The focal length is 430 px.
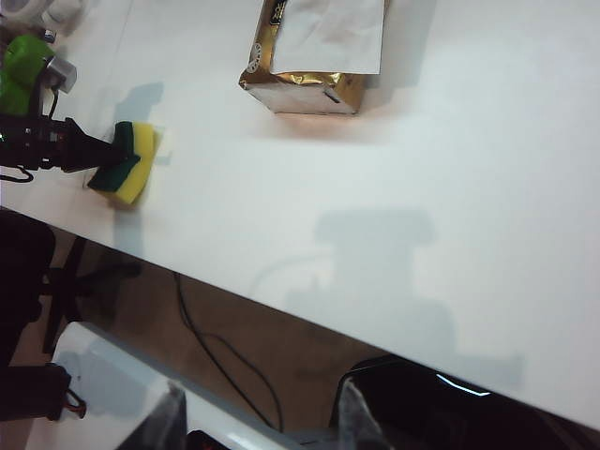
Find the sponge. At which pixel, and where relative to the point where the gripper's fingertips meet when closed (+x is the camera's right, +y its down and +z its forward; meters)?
(132, 166), offset (-0.201, -0.107, 0.425)

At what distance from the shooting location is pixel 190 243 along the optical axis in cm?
45.2

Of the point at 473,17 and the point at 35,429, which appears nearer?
the point at 473,17

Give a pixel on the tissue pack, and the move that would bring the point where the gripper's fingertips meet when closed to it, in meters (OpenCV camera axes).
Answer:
(314, 56), offset (0.016, -0.165, 0.231)

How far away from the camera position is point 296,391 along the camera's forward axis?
121.2 cm

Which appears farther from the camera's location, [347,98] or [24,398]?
[24,398]

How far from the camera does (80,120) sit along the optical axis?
665 mm

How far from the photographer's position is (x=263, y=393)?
127.8 cm

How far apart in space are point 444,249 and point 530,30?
6.28 inches

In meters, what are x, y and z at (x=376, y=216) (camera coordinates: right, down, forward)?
(0.055, -0.006, 0.329)

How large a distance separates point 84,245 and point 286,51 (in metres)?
2.049

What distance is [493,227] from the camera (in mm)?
278

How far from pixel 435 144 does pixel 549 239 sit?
10.1 centimetres

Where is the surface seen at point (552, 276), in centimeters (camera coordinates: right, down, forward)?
(14.6, 3.1, 25.3)

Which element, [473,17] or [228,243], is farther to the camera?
[228,243]

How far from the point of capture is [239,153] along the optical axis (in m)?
0.436

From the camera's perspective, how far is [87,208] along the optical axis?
596mm

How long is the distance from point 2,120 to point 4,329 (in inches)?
55.99

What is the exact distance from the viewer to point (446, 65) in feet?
1.054
